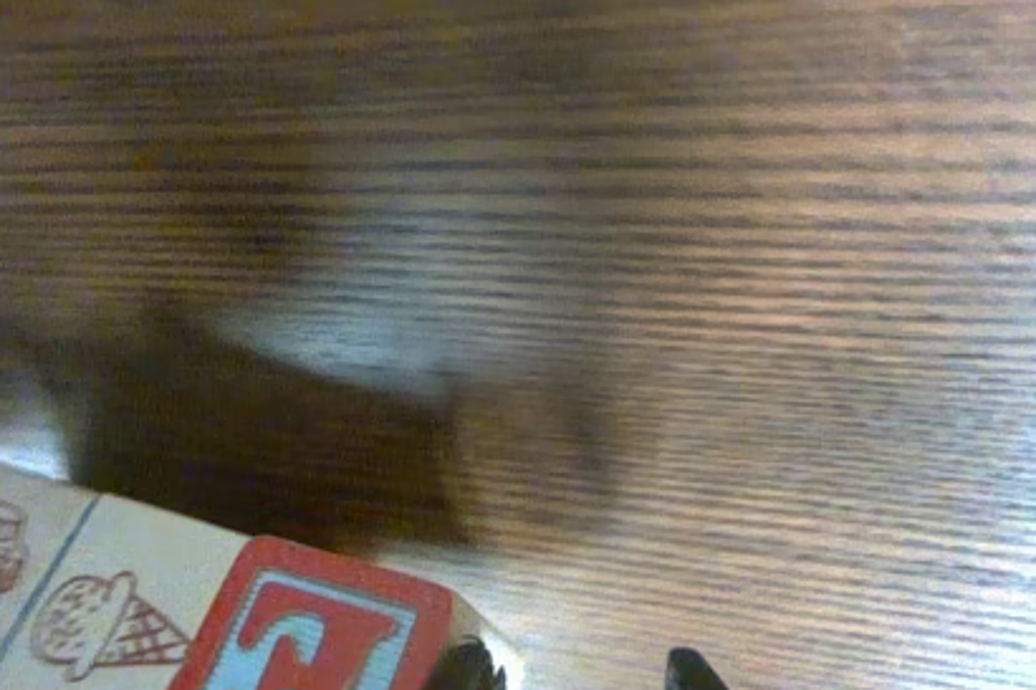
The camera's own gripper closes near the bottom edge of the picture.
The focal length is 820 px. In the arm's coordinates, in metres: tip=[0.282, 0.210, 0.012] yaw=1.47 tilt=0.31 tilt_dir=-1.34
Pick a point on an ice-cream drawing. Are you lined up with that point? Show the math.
Ice-cream drawing: pixel (99, 628)
Going straight down, the gripper lands at: (618, 559)
Offset right in the image ≈ -0.061 m
Offset up in the image ≈ -0.002 m
Image right, in the arm's axes = (cos(yaw), sin(yaw)) = (cos(1.47), sin(1.47)) = (0.101, 0.995)
Image up, in the arm's axes = (-sin(yaw), cos(yaw)) = (-0.995, 0.101)
Move = offset right × image right + offset up × image up = -0.061 × (0.101, 0.995) + (-0.002) × (-0.995, 0.101) = (-0.004, -0.061) m
Goal = tip + move = (0.282, 0.210) + (-0.004, -0.061) = (0.278, 0.149) m
Distance to move = √((-0.004)² + (-0.061)²) = 0.061 m
Lined up (within 0.02 m)? 0.061 ≥ 0.02, so no
